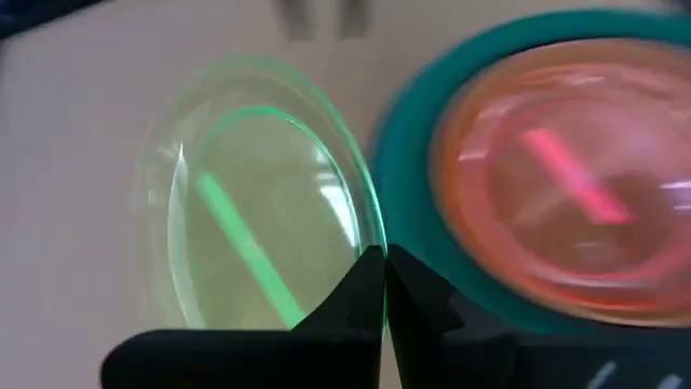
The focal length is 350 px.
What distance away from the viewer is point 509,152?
23.5 centimetres

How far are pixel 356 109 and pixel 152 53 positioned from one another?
274mm

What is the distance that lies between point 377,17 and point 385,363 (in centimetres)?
31.1

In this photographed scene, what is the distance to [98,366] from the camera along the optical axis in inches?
10.40

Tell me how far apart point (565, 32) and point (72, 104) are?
1.641ft

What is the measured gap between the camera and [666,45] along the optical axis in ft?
0.736

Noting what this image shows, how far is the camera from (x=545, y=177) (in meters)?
0.224

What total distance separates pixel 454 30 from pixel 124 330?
377mm

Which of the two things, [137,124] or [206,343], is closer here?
[206,343]

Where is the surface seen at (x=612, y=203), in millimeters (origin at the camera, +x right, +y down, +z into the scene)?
(160, 3, 209)

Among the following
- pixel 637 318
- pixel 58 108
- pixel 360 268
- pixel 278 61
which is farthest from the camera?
pixel 58 108

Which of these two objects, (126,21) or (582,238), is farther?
(126,21)

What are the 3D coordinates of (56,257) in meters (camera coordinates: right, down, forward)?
(-0.267, 0.054, 0.317)

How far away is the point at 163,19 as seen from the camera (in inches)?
16.87

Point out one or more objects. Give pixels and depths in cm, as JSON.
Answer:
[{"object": "large teal-green plate", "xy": [410, 130], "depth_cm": 24.4}]

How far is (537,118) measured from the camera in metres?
0.237

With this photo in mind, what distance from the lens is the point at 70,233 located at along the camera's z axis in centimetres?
32.4

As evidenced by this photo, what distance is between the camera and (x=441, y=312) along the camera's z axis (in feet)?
0.212
